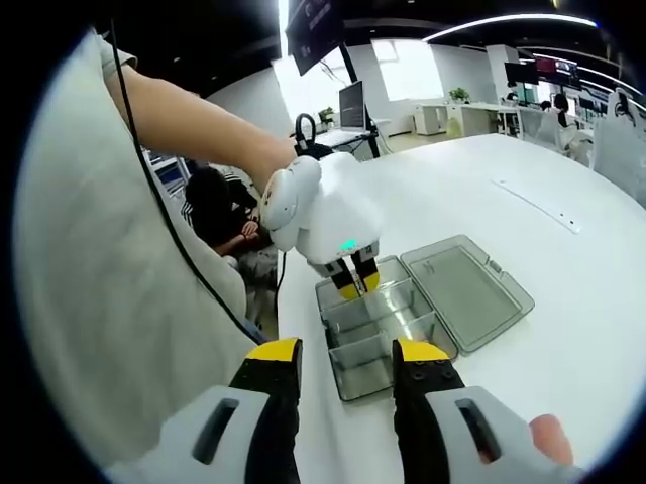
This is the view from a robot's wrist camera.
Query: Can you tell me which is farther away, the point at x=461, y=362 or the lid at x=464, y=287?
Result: lid at x=464, y=287
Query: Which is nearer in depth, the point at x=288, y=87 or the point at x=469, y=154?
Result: point at x=469, y=154
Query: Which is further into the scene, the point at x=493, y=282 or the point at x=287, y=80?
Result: point at x=287, y=80
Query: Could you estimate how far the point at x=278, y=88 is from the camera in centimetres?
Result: 327
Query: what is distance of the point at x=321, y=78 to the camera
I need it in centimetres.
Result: 322
